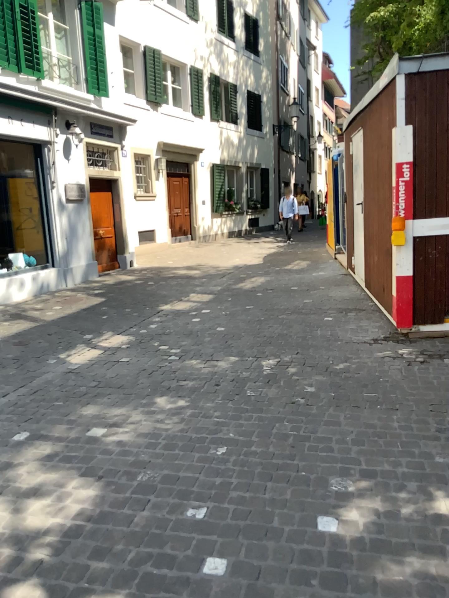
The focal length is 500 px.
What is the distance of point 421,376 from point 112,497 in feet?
7.77

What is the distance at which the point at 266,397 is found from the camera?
351cm

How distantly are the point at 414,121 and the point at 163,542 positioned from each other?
386 centimetres

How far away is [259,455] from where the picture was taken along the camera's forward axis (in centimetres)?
271

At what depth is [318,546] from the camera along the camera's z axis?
1.98 metres

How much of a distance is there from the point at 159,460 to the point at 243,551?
871 mm

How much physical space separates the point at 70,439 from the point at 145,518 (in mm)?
1018

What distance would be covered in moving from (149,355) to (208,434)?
1.78 m

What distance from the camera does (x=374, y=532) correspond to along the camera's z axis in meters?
2.04

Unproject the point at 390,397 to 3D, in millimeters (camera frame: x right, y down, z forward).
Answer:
(1105, 669, 3332)

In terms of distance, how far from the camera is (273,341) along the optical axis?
4840 mm

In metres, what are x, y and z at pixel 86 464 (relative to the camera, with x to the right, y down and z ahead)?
(-0.76, 0.92, 2.73)

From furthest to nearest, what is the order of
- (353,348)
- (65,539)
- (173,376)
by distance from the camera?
1. (353,348)
2. (173,376)
3. (65,539)

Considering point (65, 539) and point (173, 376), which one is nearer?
point (65, 539)

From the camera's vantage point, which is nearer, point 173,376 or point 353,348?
point 173,376

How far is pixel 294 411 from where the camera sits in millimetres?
3242

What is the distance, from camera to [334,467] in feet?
8.34

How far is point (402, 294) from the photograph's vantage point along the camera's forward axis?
4.62m

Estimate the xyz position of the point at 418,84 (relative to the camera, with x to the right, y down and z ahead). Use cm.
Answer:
(165, -182, 425)

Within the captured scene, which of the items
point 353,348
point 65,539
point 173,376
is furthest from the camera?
point 353,348

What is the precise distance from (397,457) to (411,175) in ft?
8.88

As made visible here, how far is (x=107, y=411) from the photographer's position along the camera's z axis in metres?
3.44
